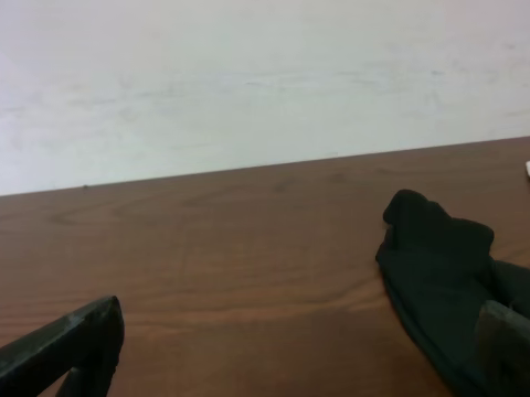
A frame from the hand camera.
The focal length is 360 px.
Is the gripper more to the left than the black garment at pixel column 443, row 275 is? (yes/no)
yes
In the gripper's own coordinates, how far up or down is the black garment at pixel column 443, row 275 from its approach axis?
4.7 inches down
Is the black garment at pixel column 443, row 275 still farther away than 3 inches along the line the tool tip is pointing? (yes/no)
yes
